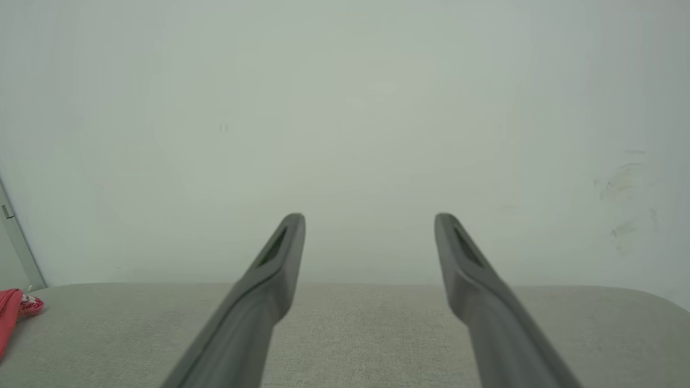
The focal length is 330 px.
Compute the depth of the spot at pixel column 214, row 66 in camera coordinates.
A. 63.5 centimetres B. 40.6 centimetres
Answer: A.
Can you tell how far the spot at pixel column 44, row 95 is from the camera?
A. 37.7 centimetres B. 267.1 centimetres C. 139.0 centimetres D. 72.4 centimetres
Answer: D.
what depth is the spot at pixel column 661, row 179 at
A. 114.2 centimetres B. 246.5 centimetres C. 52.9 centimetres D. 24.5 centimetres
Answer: C.
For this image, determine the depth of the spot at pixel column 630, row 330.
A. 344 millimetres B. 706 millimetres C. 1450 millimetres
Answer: A.
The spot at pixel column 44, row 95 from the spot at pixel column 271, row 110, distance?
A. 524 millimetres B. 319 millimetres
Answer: A.
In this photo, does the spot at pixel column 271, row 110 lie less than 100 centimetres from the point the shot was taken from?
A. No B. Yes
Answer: B.
